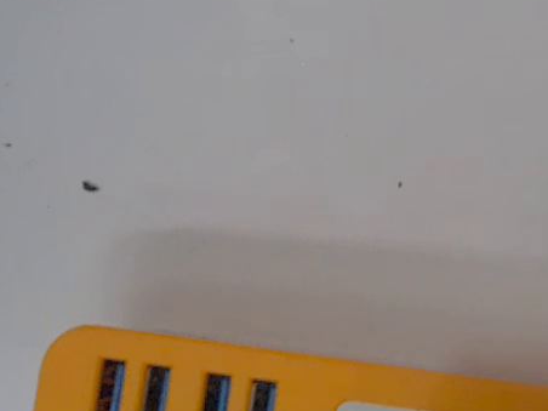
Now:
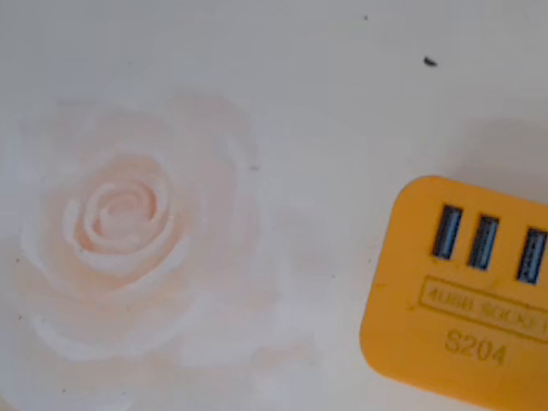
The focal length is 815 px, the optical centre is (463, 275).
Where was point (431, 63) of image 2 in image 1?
[89, 188]
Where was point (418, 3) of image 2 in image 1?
[68, 118]
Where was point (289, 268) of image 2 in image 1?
out of view
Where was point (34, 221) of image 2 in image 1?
out of view
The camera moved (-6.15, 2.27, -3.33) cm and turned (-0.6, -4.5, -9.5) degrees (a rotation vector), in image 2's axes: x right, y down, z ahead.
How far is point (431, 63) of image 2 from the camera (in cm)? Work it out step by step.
Same point in image 1: (89, 188)
Lens distortion: small, but non-square pixels can throw off triangulation
Estimated depth ≈ 24.1 cm
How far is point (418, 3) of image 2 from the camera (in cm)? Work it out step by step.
Same point in image 1: (68, 118)
Lens distortion: small, but non-square pixels can throw off triangulation
Estimated depth ≈ 24.4 cm
